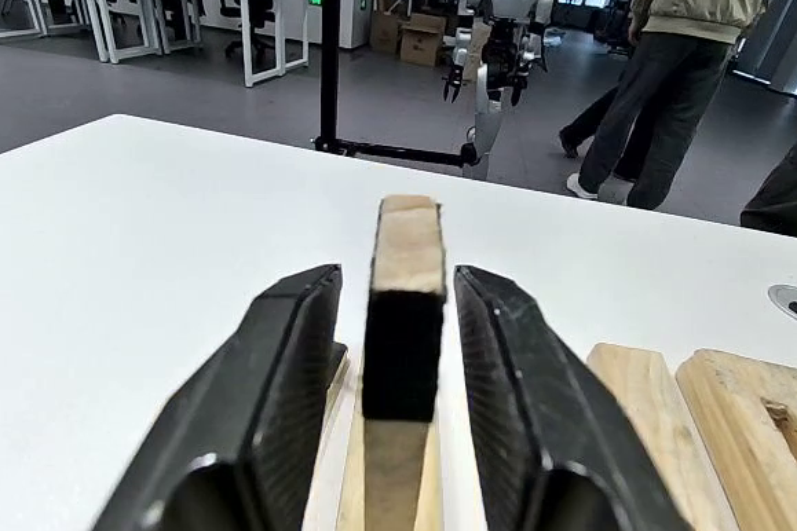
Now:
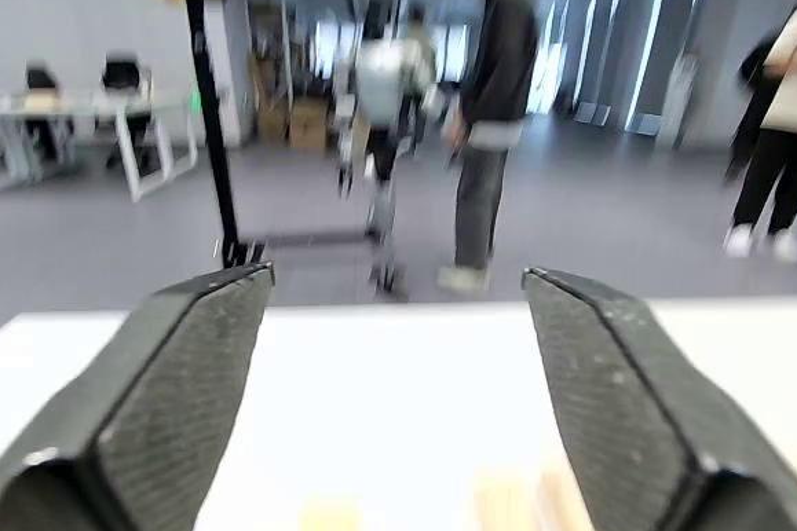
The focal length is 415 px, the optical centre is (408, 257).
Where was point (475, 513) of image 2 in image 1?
hidden
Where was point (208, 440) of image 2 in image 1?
on the gripper
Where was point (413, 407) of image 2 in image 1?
[515, 268]
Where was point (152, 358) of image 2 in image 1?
on the gripper
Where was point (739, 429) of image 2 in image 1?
on the gripper
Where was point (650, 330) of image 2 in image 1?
on the gripper
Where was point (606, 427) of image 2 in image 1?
on the gripper
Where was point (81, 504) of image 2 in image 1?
on the gripper
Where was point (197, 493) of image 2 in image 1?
on the gripper
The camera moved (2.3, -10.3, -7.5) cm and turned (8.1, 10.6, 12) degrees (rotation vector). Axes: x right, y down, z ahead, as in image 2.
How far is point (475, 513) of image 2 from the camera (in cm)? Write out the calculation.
Same point in image 1: hidden, so can't triangulate
Depth: about 30.4 cm
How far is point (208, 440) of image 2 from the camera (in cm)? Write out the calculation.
Same point in image 1: it moves with the camera, so can't triangulate
Depth: about 7.2 cm
